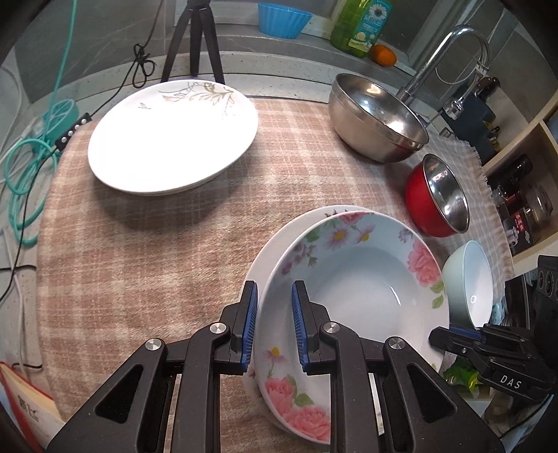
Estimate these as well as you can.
lens-to-checked cloth at <167, 244> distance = 0.157 m.
lens-to-point <233, 400> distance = 0.123 m.
lens-to-point <325, 355> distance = 0.069 m.
lens-to-point <361, 81> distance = 0.238 m.
